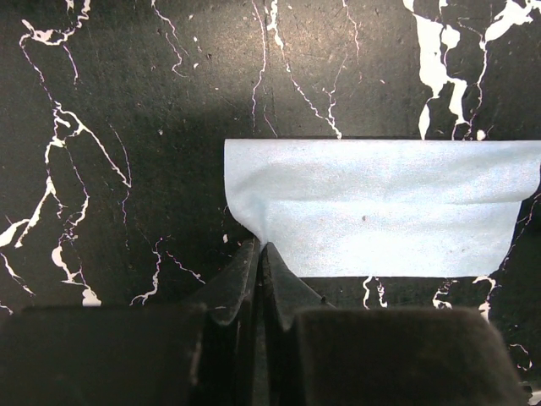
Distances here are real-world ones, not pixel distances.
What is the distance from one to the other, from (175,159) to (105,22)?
0.055m

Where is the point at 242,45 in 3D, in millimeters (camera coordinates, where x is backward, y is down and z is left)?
(-126, -61, 9)

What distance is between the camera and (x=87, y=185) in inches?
5.42

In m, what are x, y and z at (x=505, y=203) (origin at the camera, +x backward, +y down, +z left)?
(-0.152, -0.001, -0.112)

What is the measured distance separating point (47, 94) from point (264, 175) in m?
0.090

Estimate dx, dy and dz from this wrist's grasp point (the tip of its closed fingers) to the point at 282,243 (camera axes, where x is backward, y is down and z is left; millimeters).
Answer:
(-2, -2, -10)

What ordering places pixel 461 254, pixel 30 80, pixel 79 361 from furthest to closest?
pixel 461 254, pixel 30 80, pixel 79 361

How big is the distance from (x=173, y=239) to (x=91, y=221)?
0.117 ft

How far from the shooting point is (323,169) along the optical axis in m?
0.141

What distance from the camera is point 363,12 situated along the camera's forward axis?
12.5 centimetres

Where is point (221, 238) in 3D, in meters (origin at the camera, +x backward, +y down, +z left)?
(-0.149, 0.015, 0.019)

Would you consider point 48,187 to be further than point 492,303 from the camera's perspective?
No

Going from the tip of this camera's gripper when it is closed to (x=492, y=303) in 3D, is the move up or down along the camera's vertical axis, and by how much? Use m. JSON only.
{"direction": "down", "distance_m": 0.032}

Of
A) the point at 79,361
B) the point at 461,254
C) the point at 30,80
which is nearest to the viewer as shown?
the point at 79,361

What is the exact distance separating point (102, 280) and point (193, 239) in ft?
0.152

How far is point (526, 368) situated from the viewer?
0.185 m

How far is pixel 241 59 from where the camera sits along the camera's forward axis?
0.128m

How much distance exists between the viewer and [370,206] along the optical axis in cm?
14.8

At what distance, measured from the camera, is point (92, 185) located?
0.138 m

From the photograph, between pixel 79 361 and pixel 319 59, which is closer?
pixel 79 361

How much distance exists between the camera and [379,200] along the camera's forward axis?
148mm

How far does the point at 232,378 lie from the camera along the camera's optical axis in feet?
0.195

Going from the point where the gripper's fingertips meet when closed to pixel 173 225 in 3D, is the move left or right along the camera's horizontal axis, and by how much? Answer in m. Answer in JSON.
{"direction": "left", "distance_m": 0.038}

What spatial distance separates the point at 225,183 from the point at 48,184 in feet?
0.240

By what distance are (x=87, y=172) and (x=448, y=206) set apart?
0.158 meters

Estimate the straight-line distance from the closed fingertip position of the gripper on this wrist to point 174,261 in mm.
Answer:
40
